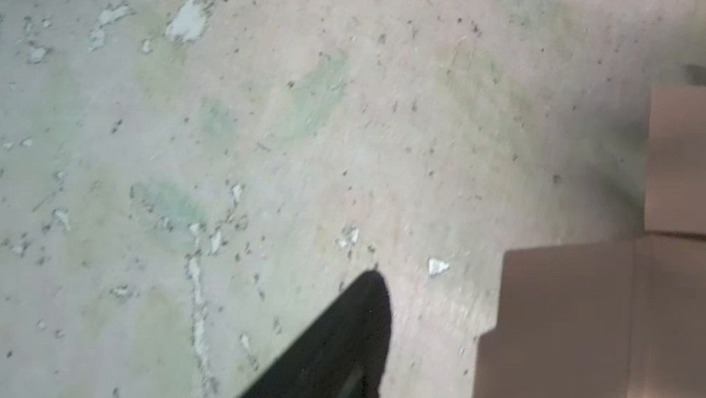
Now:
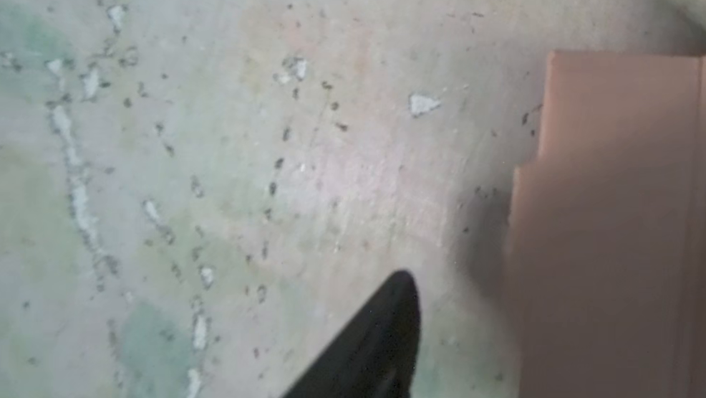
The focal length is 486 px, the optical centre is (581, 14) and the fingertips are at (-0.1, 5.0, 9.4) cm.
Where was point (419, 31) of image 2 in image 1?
[437, 209]
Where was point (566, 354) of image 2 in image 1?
out of view
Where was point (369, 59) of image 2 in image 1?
[401, 229]
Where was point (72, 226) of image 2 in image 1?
[191, 352]
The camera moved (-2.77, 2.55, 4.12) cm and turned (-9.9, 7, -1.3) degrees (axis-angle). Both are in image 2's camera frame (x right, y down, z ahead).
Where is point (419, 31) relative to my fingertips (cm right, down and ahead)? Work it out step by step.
In image 1: (437, 209)
Lens distortion: small, but non-square pixels can throw off triangulation
Depth ≈ 11.1 cm
Right of the camera = (x - centre x) × depth / focal length = (419 - 581) × 11.1 / 486 = -3.7 cm
Down from the camera = (y - centre y) × depth / focal length = (31 - 14) × 11.1 / 486 = 0.4 cm
From the fingertips = (right, down, depth) - fingertips = (-3.7, 0.4, 11.1) - (-0.1, 5.0, 9.4) = (-3.6, -4.6, 1.7) cm
Would closing now pinch that exact spot? no
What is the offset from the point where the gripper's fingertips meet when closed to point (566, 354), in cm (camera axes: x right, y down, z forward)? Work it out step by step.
In image 1: out of view, so can't triangulate
Depth ≈ 8.8 cm
Right of the camera ≈ -0.3 cm
Down from the camera ≈ 5.8 cm
From the fingertips = (right, down, depth) - fingertips = (-0.3, 5.8, 8.8) - (-0.1, 5.0, 9.4) = (-0.2, 0.8, -0.6) cm
Would closing now pinch that exact spot? yes
